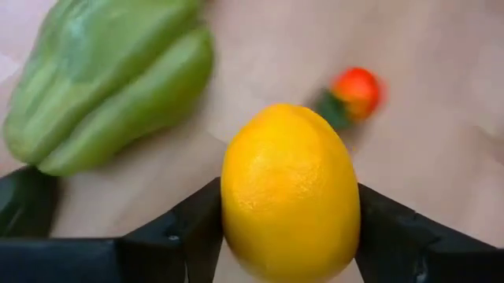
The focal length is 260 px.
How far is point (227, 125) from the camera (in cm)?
15.3
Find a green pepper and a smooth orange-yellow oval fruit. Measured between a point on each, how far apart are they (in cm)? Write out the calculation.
Green pepper: pixel (118, 71), depth ≈ 9.4 cm
Smooth orange-yellow oval fruit: pixel (291, 211), depth ≈ 7.4 cm
Gap across the image ≈ 7.7 cm
Depth gap = 9.4 - 7.4 = 2.0 cm
Total distance = sqrt(gap across the image^2 + depth gap^2) = sqrt(7.7^2 + 2.0^2) = 8.0 cm
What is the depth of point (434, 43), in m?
0.199
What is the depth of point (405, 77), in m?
0.187
